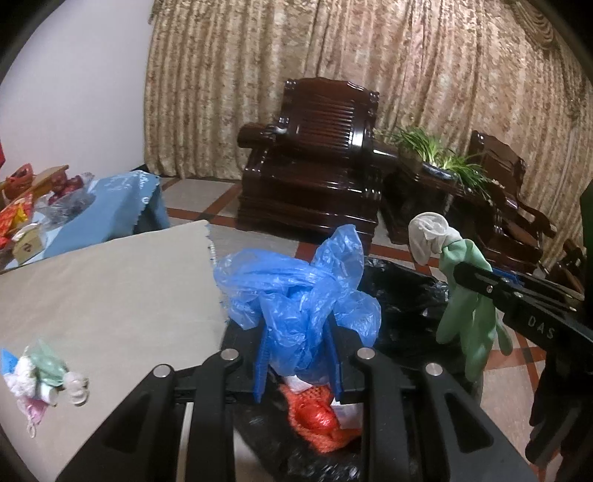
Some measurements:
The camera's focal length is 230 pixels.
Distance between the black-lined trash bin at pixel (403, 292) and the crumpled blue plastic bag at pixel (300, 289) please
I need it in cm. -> 29.5 centimetres
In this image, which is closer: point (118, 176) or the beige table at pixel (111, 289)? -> The beige table at pixel (111, 289)
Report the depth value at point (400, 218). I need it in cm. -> 134.6 centimetres
